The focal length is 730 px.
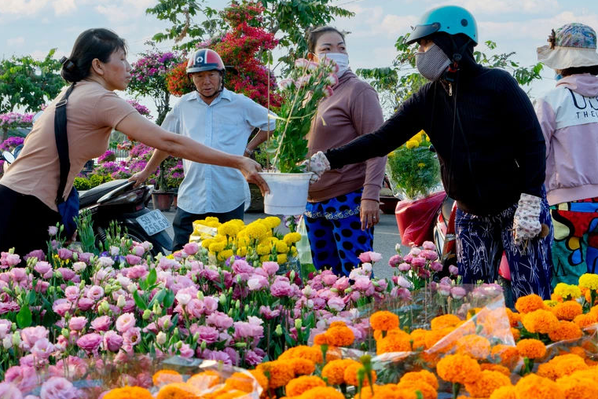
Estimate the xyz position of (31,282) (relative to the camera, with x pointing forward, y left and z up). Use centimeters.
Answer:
(240, 87, -27)

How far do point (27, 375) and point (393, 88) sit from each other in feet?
43.5

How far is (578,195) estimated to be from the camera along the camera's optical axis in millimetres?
3578

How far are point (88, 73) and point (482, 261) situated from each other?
191 centimetres

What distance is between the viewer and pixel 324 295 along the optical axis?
235 cm

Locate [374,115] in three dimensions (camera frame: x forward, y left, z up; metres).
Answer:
(3.90, -0.41, 0.45)

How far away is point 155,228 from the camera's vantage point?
21.7 ft

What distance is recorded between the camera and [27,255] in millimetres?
2852

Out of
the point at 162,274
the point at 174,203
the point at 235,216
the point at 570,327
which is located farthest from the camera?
the point at 174,203

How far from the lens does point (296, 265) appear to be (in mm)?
3030

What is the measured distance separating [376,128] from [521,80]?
11453 millimetres

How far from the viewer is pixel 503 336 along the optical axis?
1686 millimetres

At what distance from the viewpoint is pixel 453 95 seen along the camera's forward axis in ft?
9.95

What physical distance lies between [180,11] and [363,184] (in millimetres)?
14461

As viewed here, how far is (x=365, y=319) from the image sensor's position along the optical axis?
71.7 inches

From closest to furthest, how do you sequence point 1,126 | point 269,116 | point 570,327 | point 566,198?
point 570,327 < point 269,116 < point 566,198 < point 1,126

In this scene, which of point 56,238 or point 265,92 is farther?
point 265,92

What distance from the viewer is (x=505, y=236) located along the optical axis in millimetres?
3080

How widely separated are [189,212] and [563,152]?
2456 millimetres

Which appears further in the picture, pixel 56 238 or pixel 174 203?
pixel 174 203

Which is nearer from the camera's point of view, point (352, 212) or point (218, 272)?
point (218, 272)

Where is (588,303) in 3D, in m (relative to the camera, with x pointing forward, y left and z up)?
(2.28, -0.91, -0.33)

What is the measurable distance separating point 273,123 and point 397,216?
2.39m
